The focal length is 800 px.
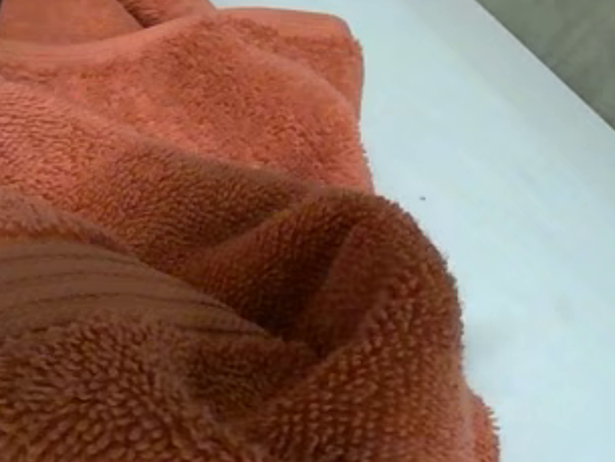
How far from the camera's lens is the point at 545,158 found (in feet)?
1.71

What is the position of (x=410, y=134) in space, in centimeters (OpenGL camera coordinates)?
(5.5, 5.1, -42.4)

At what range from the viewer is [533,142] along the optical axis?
52.8 centimetres

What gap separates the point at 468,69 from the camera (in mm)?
569

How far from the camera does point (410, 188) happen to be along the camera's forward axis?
0.38 meters

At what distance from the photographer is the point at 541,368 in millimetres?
326

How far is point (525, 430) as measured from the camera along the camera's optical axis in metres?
0.29

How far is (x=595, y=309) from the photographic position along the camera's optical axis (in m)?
0.39

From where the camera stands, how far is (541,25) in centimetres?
71.9

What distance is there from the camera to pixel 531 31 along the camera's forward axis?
726mm

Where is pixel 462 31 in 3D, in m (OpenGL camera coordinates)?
(0.124, 0.160, -0.635)
